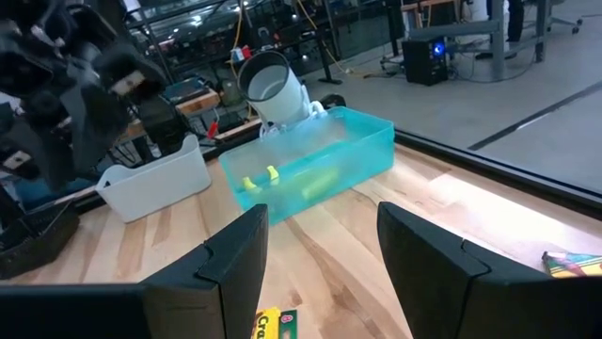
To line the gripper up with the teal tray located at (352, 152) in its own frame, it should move 2.5 inches to the right and 2.9 inches down.
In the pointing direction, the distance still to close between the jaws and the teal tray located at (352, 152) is 12.4 inches.
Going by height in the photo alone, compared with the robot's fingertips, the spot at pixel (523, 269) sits lower.
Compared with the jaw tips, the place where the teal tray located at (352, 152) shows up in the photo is higher.
